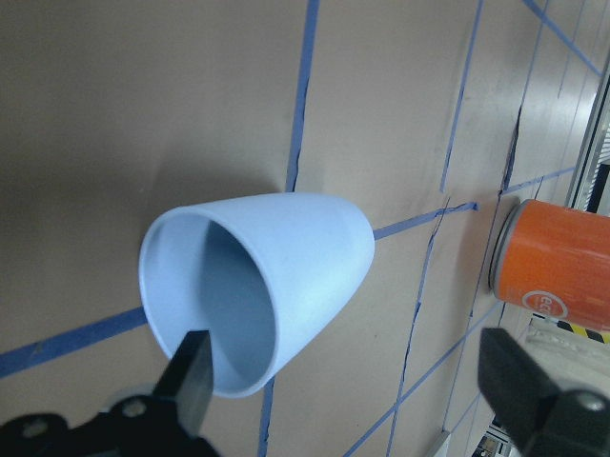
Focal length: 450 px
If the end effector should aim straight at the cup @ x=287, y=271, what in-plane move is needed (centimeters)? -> 2.1 cm left, 2.0 cm up
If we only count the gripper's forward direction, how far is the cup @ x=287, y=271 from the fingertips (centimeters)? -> 1.0 cm
